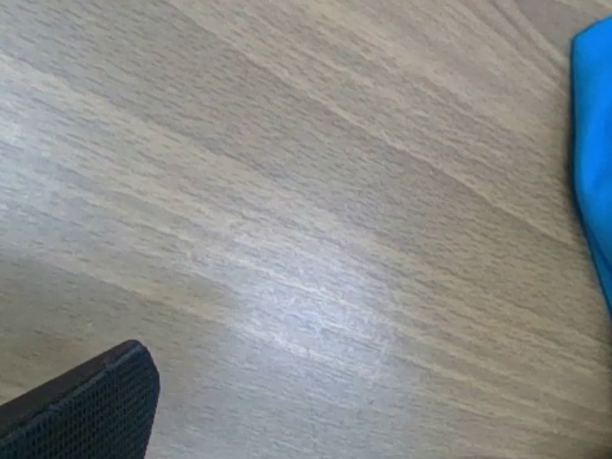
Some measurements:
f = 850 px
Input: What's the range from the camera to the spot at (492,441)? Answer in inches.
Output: Around 10.4 inches
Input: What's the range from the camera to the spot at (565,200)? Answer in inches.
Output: Around 11.0 inches
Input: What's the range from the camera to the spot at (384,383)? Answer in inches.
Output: Around 9.9 inches
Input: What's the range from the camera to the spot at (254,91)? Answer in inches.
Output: Around 9.3 inches
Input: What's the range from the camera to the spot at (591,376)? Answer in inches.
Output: Around 11.1 inches
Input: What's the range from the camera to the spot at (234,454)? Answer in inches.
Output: Around 9.1 inches
